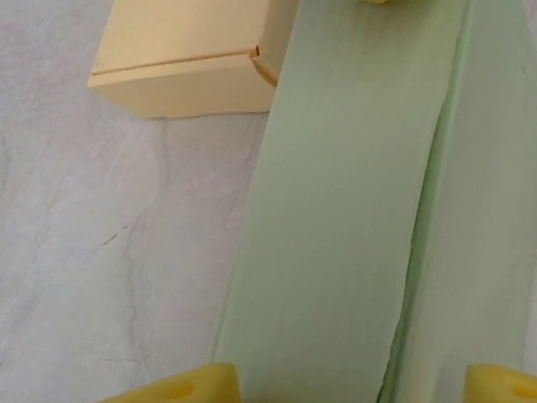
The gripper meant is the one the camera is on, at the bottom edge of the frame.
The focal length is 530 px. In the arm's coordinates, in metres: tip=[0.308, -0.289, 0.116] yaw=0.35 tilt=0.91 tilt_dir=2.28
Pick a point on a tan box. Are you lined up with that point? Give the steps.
Tan box: pixel (196, 36)
Going straight down, the gripper lands at: (351, 393)
Error right in the image ≈ -0.093 m
Error up in the image ≈ 0.145 m
Image right, in the arm's axes = (cos(yaw), sin(yaw)) = (cos(0.35), sin(0.35)) = (0.939, 0.343)
Image up, in the arm's axes = (-sin(yaw), cos(yaw)) = (-0.343, 0.939)
Move = error right × image right + error up × image up = -0.093 × (0.939, 0.343) + 0.145 × (-0.343, 0.939) = (-0.137, 0.104) m
New position = tip + move = (0.308, -0.289) + (-0.137, 0.104) = (0.171, -0.185) m
Length of the move = √((-0.137)² + 0.104²) = 0.172 m
Lined up (within 0.02 m)? 0.172 ≥ 0.02, so no
